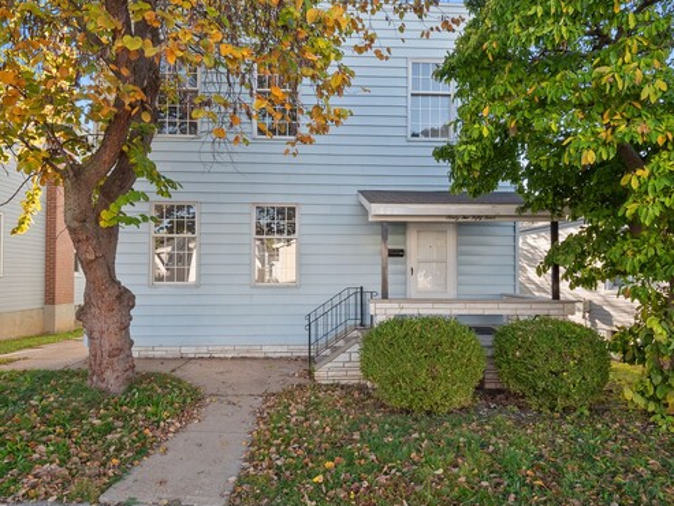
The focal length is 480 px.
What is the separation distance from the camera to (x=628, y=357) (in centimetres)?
562

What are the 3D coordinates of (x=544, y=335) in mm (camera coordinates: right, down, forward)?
(2460, 978, 5701)

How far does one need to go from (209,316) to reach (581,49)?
292 inches

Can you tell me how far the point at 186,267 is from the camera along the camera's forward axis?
9.42m

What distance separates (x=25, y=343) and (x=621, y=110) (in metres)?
13.2

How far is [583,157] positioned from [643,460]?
2.76 metres

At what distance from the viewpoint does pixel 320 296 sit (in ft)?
31.1

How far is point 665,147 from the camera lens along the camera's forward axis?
468 cm

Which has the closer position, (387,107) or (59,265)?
(387,107)

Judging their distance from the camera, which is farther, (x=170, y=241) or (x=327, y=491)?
(x=170, y=241)

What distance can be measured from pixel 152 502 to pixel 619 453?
4137 mm

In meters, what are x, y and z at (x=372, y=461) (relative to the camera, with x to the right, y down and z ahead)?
(0.32, 1.86, 4.29)

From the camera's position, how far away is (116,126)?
5.57 metres

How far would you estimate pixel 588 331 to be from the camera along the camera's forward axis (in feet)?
19.0

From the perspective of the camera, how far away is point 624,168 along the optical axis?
5674 millimetres

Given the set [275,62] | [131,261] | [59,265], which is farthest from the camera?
[59,265]

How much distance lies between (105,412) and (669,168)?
621 centimetres

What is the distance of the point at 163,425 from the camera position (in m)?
5.28

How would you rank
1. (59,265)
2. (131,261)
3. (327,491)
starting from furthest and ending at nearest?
1. (59,265)
2. (131,261)
3. (327,491)

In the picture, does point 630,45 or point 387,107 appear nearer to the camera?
point 630,45

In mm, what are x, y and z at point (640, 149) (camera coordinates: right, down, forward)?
(3546, -1208, 5619)

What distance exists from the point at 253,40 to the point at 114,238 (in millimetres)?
3322

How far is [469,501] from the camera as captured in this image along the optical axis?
144 inches
